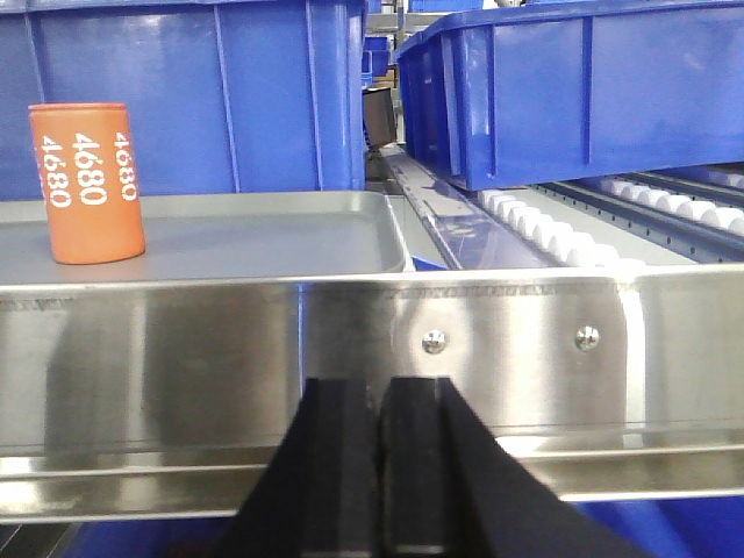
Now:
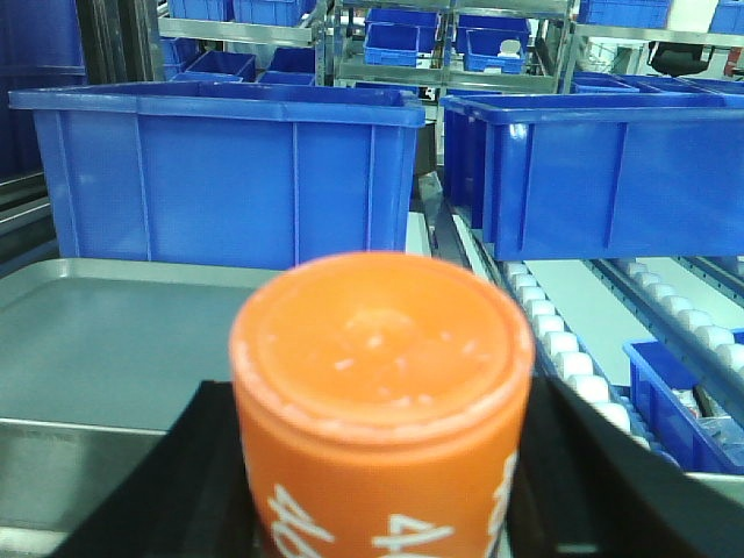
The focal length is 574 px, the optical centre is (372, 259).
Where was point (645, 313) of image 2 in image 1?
[640, 222]
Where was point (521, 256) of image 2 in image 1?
[495, 182]
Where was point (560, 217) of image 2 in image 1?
[534, 134]
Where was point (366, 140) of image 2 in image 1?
[302, 23]
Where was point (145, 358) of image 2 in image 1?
[33, 264]
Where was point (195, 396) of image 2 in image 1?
on the gripper
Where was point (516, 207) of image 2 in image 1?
[484, 125]
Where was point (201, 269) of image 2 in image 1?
hidden
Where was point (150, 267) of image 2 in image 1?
hidden
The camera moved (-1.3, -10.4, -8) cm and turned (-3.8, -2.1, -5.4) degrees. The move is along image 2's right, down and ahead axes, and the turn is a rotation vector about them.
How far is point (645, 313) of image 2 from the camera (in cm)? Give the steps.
Match in image 1: (640, 222)
Lens distortion: small
With the camera's turn undone = (640, 222) rotated by (3.8, 2.1, 5.4) degrees = (672, 210)
Disparity in y = 210 - 313 = -103 px
Pixels from centre = 210 - 259 = -49 px
Depth = (focal length × move down - pixels from centre × move ahead) / disparity = (574 × (-10.4) - (-49) × (-8)) / (-103) = (-5969.6 - 392) / (-103) = -6361.6 / (-103) = 61.8 cm
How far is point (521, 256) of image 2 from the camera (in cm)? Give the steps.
Match in image 1: (495, 182)
Lens distortion: small
With the camera's turn undone = (495, 182) rotated by (3.8, 2.1, 5.4) degrees = (527, 155)
Disparity in y = 155 - 256 = -101 px
Pixels from centre = 155 - 259 = -104 px
Depth = (focal length × move down - pixels from centre × move ahead) / disparity = (574 × (-10.4) - (-104) × (-8)) / (-101) = (-5969.6 - 832) / (-101) = -6801.6 / (-101) = 67.3 cm
